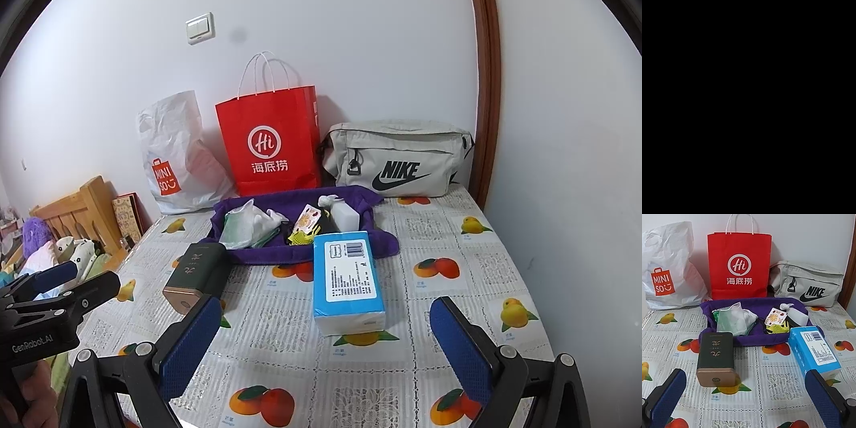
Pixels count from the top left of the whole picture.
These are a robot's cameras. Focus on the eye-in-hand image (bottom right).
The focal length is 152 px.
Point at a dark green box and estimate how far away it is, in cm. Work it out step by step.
Pixel: (716, 358)
Endpoints: (697, 360), (733, 359)
Size in pixels = √((733 − 697)² + (360 − 359)²) = 36 px
Physical size ≈ 7.7 cm
Distance from the camera = focal length × physical size / size in pixels = 152 × 7.7 / 36 = 32.5 cm
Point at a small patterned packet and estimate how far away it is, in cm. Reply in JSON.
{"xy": [774, 316], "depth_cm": 47.8}
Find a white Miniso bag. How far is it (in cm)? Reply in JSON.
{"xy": [666, 268], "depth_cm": 41.9}
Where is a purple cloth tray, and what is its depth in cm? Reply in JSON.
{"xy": [721, 305], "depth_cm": 54.5}
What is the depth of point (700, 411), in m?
0.272
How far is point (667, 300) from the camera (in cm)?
50.3
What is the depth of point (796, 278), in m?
0.563
